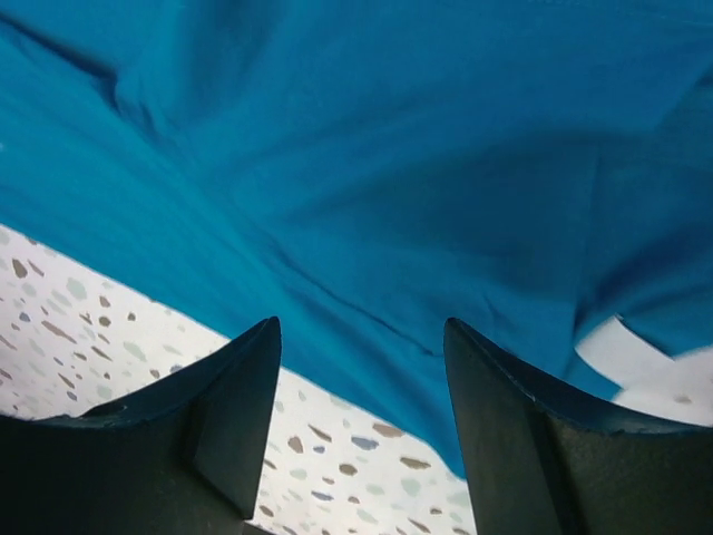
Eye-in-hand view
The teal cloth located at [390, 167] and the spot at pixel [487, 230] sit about 4.0 cm from each other.
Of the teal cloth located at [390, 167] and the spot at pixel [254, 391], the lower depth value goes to the spot at pixel [254, 391].
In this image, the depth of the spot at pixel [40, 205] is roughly 23.6 cm.
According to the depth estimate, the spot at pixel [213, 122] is 16.5 cm from the camera.
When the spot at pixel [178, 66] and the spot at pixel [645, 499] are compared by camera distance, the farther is the spot at pixel [178, 66].
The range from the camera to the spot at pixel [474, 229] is 15.3 cm.
